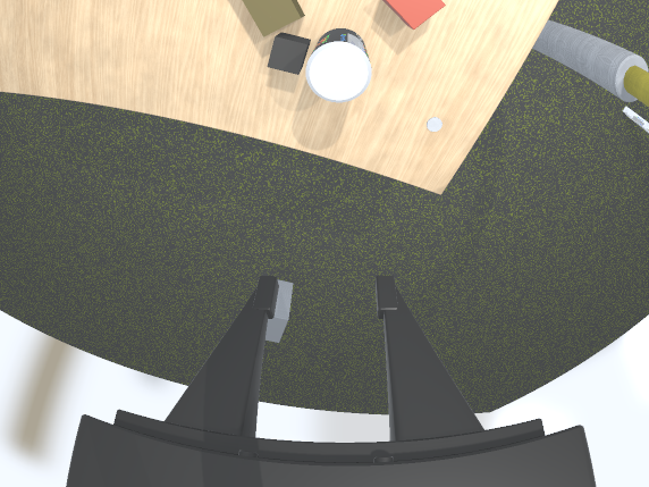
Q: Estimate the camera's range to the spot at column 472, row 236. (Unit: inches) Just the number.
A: 63.9
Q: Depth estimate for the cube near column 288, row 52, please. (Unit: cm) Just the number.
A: 33.5
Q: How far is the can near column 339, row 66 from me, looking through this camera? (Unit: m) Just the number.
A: 0.275
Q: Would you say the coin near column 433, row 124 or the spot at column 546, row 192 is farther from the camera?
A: spot at column 546, row 192
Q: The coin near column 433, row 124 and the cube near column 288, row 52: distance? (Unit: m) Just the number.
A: 0.235
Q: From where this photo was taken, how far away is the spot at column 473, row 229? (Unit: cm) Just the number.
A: 158.5
